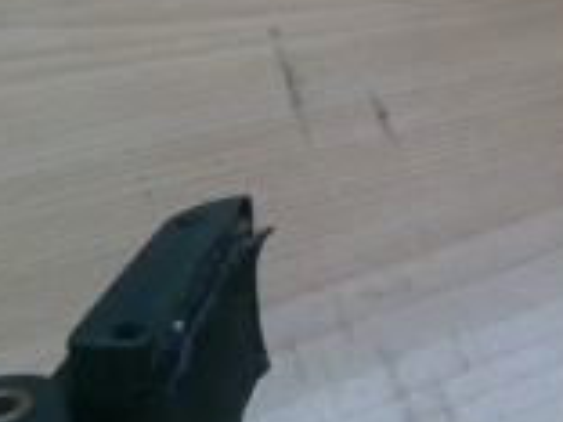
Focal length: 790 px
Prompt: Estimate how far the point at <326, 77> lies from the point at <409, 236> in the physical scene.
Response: About 5.3 centimetres.

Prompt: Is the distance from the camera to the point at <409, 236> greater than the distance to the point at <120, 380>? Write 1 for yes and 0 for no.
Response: 1

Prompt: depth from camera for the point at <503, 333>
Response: About 17.5 centimetres.

